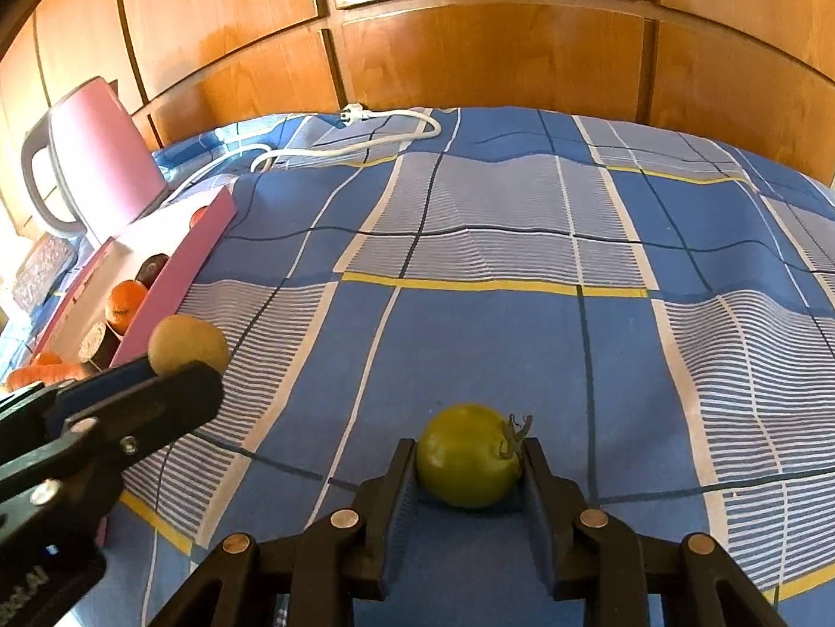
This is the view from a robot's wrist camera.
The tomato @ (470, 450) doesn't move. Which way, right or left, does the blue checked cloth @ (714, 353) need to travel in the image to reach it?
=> left
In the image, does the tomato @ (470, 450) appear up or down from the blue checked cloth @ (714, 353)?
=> down
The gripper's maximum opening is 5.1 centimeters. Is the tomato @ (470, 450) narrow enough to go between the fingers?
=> yes
